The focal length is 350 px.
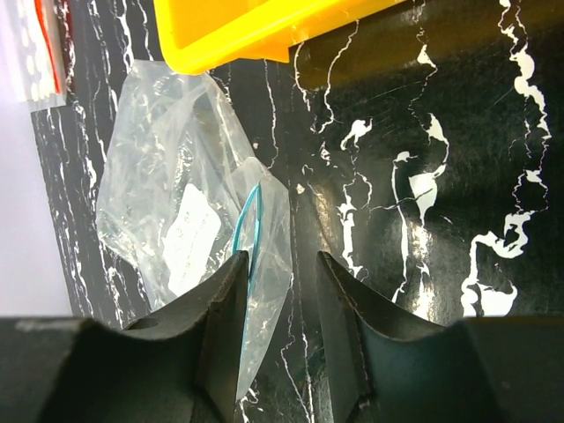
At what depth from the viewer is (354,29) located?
18.0 cm

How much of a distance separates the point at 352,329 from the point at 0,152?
765 mm

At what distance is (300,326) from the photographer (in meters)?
0.248

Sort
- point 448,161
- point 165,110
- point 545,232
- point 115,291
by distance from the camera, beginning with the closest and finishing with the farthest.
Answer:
point 545,232 < point 448,161 < point 165,110 < point 115,291

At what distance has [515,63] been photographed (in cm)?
13.8

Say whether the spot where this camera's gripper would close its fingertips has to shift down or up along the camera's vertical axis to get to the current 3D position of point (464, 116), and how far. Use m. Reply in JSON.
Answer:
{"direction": "up", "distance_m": 0.064}

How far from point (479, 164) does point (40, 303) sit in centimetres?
77.7

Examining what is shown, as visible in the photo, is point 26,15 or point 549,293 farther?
point 26,15

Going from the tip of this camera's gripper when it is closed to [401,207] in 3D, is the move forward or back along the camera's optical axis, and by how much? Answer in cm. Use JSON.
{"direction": "forward", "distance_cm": 3.2}

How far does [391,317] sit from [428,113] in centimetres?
12.0

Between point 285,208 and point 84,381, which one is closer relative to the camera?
point 84,381

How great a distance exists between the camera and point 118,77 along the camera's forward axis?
0.362 metres

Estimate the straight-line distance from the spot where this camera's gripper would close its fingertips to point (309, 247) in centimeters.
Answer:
8.1

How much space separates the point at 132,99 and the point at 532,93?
0.338 m

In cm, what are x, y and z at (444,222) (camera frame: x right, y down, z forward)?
(7.8, 0.4, 16.8)

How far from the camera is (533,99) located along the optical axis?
0.136 m

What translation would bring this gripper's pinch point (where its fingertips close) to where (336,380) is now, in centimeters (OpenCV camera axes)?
(1.6, 2.7, -5.4)

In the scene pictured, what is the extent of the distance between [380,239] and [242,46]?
0.398 feet

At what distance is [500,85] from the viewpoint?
143 millimetres

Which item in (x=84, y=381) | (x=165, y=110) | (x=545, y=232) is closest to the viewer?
(x=84, y=381)

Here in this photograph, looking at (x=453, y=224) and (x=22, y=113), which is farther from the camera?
(x=22, y=113)

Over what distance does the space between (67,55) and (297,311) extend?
0.448 metres

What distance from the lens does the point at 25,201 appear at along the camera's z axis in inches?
25.14

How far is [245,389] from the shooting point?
12.17 inches

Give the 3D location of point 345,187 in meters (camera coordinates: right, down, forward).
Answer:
(0.035, -0.016, 0.202)

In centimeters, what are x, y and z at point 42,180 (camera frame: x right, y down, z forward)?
(-44.7, -6.4, 62.8)

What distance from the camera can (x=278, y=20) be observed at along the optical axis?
0.136 meters
